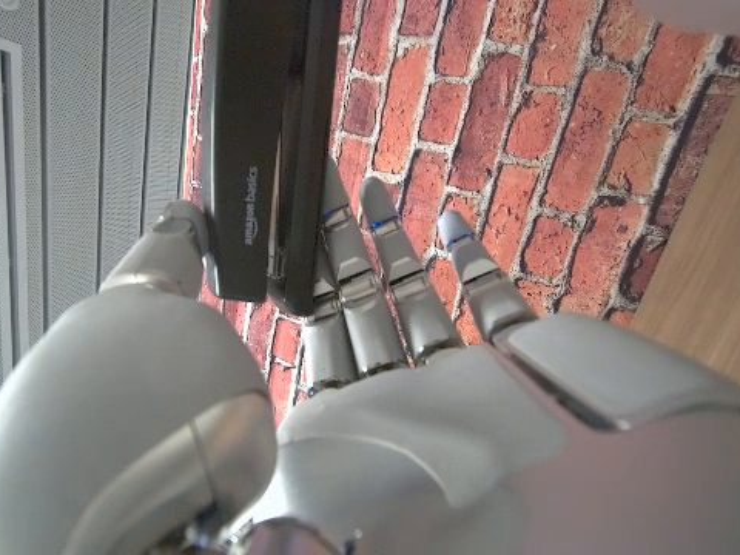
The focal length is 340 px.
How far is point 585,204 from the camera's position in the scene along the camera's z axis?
563mm

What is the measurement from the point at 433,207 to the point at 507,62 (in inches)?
8.43

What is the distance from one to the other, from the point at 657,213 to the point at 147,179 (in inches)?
61.97

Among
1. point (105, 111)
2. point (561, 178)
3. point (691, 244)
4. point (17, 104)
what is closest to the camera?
point (691, 244)

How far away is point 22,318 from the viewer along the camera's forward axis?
1.02m

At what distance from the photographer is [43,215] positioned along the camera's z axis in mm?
1001

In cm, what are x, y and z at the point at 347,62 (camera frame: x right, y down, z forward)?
(-4.3, -34.1, 60.3)

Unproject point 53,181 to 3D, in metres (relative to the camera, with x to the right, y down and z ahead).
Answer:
(-1.053, -0.297, 1.003)

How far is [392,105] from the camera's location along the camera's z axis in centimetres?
59.8

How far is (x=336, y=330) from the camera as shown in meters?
0.12

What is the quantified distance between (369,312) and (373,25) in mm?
611

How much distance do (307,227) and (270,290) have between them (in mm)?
26

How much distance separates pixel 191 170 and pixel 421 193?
1.628 feet

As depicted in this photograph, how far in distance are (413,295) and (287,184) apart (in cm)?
5.7

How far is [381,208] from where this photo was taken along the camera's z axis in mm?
147

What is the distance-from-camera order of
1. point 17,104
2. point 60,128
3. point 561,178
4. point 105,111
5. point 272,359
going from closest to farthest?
point 561,178, point 272,359, point 17,104, point 60,128, point 105,111

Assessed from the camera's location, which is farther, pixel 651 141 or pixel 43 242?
pixel 43 242

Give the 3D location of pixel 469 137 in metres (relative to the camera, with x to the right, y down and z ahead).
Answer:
(0.152, -0.203, 0.581)

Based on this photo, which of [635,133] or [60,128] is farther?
[60,128]

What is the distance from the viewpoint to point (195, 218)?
0.10 meters

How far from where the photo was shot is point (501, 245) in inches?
23.45

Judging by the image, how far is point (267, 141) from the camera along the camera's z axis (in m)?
0.11
